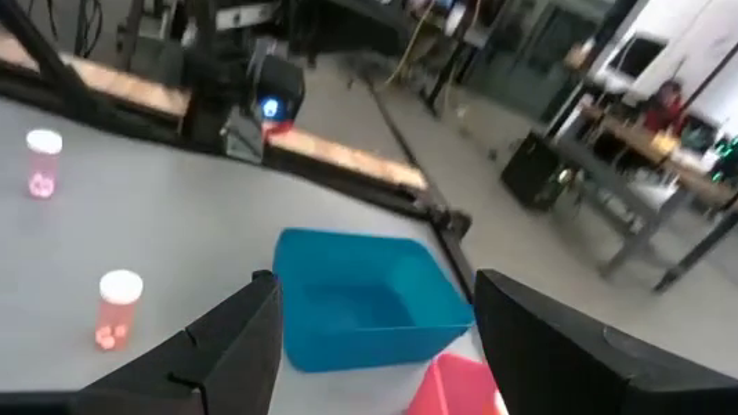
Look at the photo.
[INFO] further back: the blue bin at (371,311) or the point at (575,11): The point at (575,11).
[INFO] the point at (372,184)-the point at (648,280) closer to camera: The point at (372,184).
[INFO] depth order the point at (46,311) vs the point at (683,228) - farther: The point at (683,228).
